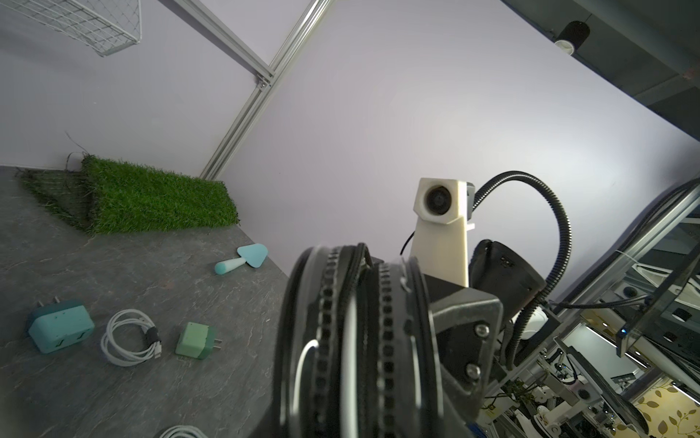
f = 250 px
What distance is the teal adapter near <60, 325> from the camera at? 28.5 centimeters.
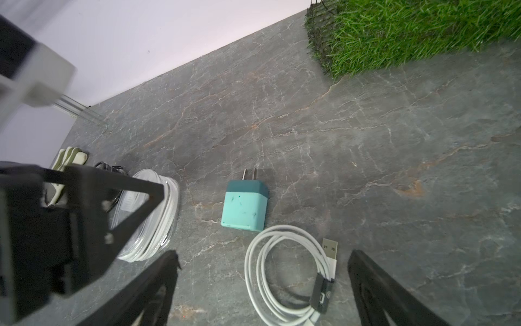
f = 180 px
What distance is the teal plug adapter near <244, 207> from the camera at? 17.9 centimeters.
